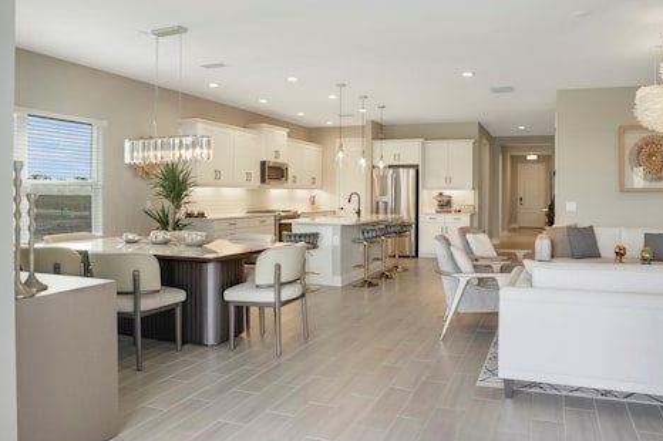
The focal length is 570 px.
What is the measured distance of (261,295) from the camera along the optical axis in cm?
452

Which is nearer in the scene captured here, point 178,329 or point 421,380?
point 421,380

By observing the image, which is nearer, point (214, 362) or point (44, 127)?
point (214, 362)

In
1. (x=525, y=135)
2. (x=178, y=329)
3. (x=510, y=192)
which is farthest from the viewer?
(x=510, y=192)

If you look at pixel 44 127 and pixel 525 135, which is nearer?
pixel 44 127

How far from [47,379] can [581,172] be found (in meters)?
7.16

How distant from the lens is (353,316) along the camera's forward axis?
19.0 feet

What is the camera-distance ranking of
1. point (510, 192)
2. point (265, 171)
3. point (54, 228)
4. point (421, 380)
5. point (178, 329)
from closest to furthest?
point (421, 380), point (178, 329), point (54, 228), point (265, 171), point (510, 192)

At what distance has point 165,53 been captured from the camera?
6029mm

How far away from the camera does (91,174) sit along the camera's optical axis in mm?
6855

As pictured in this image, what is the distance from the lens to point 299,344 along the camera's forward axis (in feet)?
15.4

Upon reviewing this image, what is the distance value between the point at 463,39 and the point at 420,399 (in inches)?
137

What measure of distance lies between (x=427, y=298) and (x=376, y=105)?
149 inches

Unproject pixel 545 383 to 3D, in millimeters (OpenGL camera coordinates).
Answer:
(1351, -1028, -3496)

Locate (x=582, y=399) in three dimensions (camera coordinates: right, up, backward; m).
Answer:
(1.58, -1.12, -3.47)

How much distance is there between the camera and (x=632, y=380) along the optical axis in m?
3.16

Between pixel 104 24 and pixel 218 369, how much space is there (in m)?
3.22

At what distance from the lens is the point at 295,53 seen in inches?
235

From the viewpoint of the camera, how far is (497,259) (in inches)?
250

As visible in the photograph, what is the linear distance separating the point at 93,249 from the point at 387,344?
253cm

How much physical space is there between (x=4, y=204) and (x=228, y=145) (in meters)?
6.54

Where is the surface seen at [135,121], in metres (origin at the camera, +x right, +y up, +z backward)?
(-2.52, 1.27, -7.42)

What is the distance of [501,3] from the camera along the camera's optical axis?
439 cm
